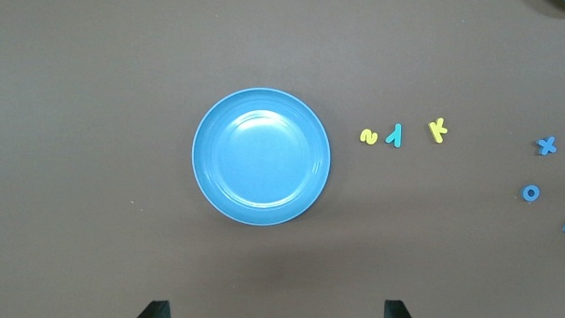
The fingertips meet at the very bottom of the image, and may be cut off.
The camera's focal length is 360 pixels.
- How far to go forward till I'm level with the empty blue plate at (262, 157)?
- 37.6 cm
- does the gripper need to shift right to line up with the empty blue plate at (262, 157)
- no
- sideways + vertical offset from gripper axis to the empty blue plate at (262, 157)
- 4.8 cm to the left, 5.1 cm up
